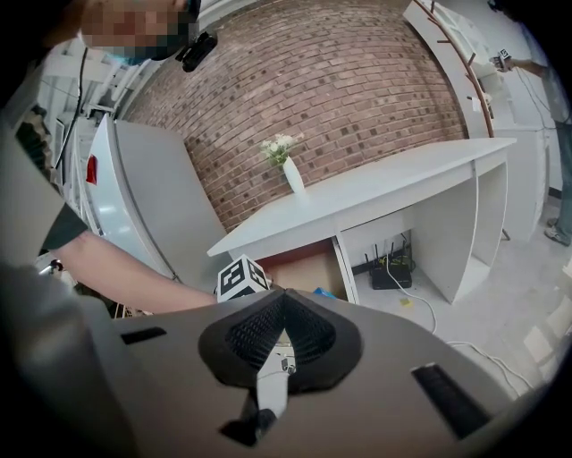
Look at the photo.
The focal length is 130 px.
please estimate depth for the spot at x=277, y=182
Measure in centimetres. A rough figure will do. 81
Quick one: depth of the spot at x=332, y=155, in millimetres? 715
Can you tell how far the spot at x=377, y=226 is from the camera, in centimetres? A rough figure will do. 72
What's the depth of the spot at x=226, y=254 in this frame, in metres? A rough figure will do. 0.85
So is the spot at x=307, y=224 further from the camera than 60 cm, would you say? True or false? false
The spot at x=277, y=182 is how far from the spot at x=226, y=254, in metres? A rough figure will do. 0.58
